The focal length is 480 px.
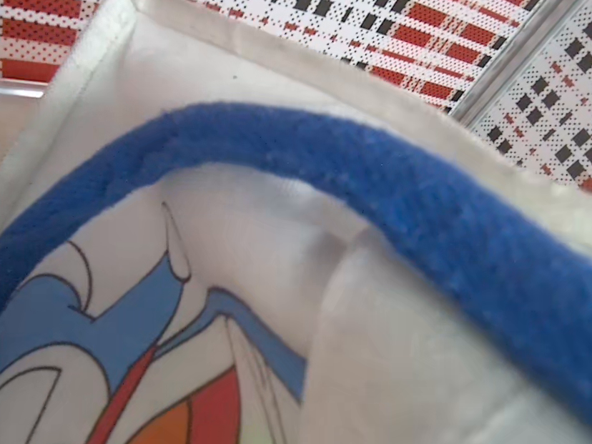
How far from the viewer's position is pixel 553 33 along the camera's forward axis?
0.78 meters

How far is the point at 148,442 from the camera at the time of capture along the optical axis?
11.7 centimetres

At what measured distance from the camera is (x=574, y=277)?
66 mm

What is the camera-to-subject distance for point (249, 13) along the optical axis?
60.5 cm

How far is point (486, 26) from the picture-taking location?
30.74 inches

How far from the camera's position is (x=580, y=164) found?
29.54 inches

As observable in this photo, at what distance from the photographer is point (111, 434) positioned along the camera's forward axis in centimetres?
12.3

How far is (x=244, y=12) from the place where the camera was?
60.0cm

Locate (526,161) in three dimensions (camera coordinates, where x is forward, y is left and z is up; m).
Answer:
(0.822, -0.394, 0.095)

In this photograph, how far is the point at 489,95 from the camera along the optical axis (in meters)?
0.87
